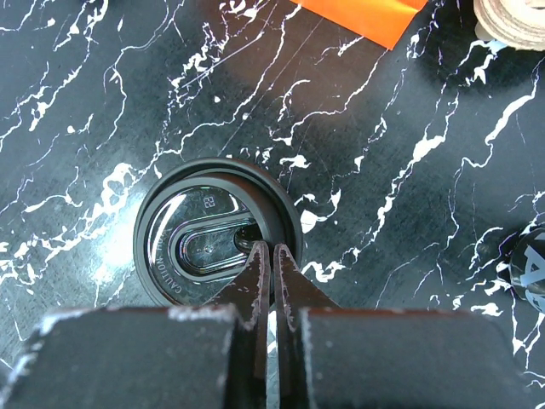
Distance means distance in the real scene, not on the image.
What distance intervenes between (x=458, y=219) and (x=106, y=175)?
288mm

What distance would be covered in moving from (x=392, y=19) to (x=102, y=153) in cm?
24.4

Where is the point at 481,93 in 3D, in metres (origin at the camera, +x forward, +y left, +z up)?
(0.257, -0.160, 0.089)

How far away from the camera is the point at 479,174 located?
0.848ft

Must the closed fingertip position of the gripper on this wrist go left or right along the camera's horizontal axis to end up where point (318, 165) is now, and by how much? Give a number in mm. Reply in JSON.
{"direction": "right", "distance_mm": 36}

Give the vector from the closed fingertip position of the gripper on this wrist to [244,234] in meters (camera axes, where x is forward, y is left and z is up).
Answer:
(0.009, 0.013, 0.007)

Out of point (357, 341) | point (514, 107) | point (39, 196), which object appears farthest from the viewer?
point (39, 196)

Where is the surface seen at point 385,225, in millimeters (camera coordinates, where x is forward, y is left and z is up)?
(264, -87, -14)

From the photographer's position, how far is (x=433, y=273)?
262 millimetres

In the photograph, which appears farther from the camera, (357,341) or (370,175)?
(370,175)

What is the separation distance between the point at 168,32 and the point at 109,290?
218 millimetres

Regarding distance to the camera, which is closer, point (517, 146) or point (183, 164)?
point (183, 164)

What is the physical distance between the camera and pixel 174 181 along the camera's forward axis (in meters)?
0.171

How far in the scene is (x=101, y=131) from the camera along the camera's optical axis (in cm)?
27.6

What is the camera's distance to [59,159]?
0.278m

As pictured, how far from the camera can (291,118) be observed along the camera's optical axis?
26.6 centimetres

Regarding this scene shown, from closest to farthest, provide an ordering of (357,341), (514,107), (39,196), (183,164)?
(357,341) → (183,164) → (514,107) → (39,196)

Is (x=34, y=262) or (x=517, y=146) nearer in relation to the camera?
(x=517, y=146)

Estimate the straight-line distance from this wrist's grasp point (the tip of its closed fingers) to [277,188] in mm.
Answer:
32

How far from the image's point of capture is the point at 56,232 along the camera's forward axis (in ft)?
0.918

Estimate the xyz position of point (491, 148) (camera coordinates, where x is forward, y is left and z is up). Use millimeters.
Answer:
(258, -168, 46)

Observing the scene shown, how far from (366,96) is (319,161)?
6.3 centimetres

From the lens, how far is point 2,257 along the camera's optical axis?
0.283 metres

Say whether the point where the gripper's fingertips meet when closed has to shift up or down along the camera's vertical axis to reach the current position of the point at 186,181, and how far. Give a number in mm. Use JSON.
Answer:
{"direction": "up", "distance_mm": 32}

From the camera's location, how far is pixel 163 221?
0.160 m

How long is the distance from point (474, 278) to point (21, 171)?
383 mm

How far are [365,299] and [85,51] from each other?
0.307m
